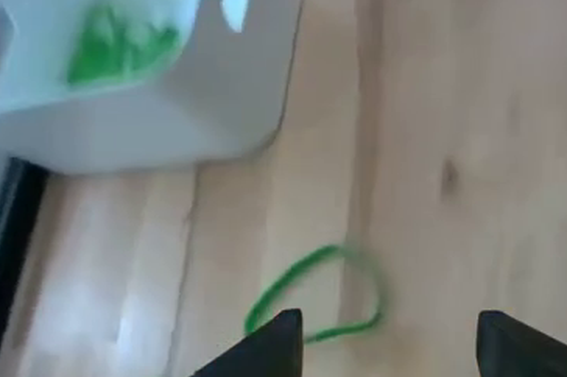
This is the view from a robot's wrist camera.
Give me the depth of the white basket at 197,112.
=> about 23.3 cm
Where does the white basket at 197,112 sit, left or right, with respect to the gripper?
=> left
What is the up/down distance the TCP must travel in the tool frame to align with the white basket at 197,112?
=> up by 3.2 cm
